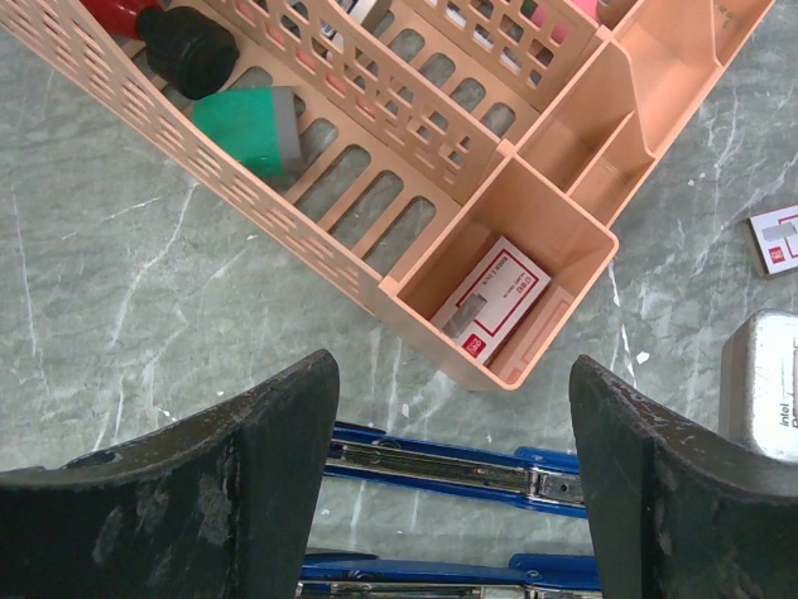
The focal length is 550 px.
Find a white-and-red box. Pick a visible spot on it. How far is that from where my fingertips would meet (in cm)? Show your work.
Where the fingertips would meet: pixel (452, 363), depth ≈ 14.9 cm
White-and-red box: pixel (493, 298), depth ≈ 29.9 cm
Forward = object depth − fingertip depth = 29.9 − 14.9 = 15.0 cm
Right of the fingertips ≈ 1.6 cm
Down from the fingertips ≈ -1.7 cm
Total distance = √(forward² + right² + down²) = √(15.0² + 1.6² + (-1.7)²) = 15.2 cm
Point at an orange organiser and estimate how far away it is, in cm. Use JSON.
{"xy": [529, 176], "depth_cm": 24.0}
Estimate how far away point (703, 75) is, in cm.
33.0
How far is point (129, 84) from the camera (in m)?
0.213
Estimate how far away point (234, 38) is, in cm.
28.6
